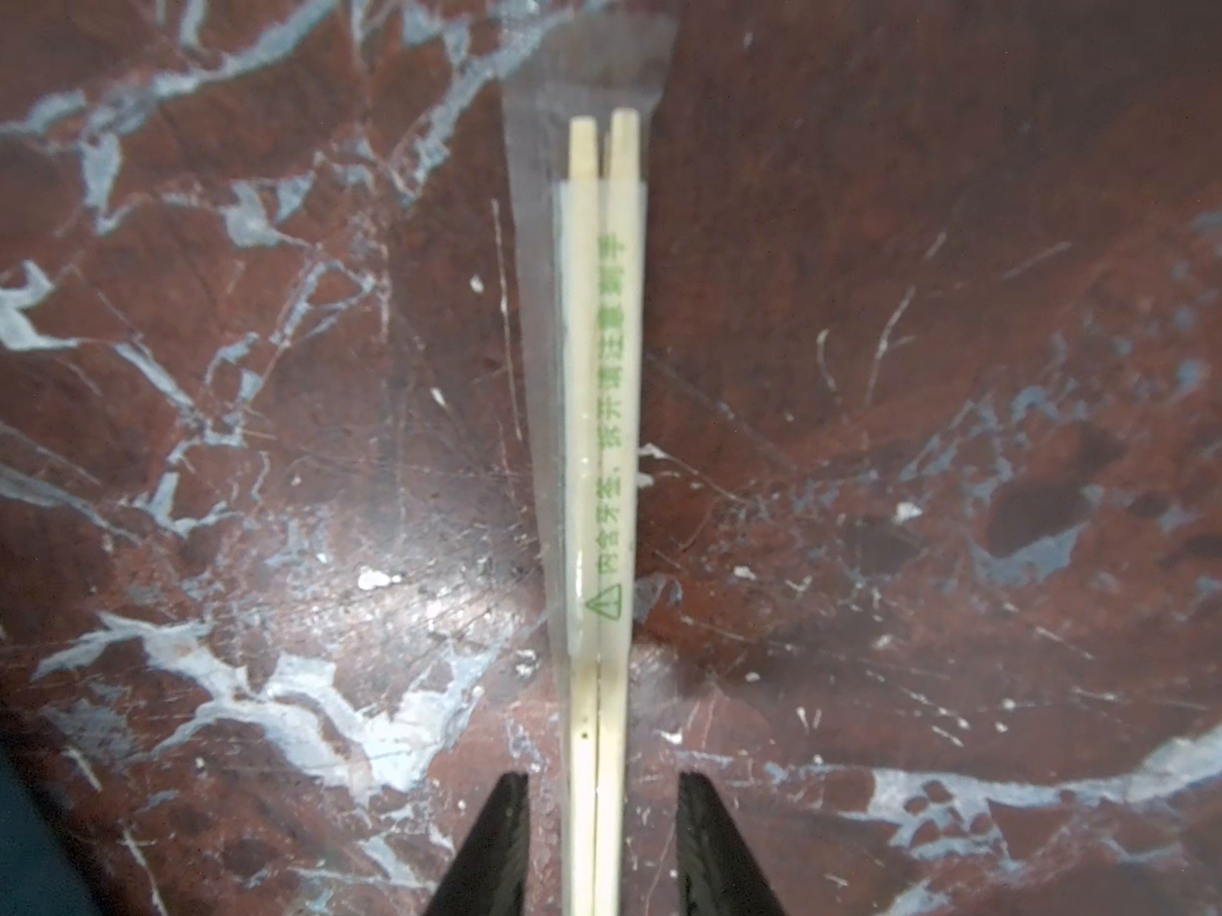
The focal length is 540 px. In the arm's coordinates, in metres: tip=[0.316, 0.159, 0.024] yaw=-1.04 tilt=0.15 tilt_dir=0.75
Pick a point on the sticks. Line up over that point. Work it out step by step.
Sticks: at (602, 468)
Spot straight below the gripper: (605, 739)
Gap right in the picture ≈ -0.001 m
Gap up in the picture ≈ 0.052 m
Picture right, in the arm's axes = (cos(yaw), sin(yaw)) = (cos(-1.04), sin(-1.04)) = (0.506, -0.862)
Picture up, in the arm's axes = (-sin(yaw), cos(yaw)) = (0.862, 0.506)
Move = gap right * picture right + gap up * picture up = -0.001 * (0.506, -0.862) + 0.052 * (0.862, 0.506) = (0.044, 0.027) m
Target = tip + move = (0.316, 0.159) + (0.044, 0.027) = (0.360, 0.186) m
Length of the move = sqrt(0.044^2 + 0.027^2) = 0.052 m
Already lined up (within 0.02 m)? 0.052 >= 0.02, so no
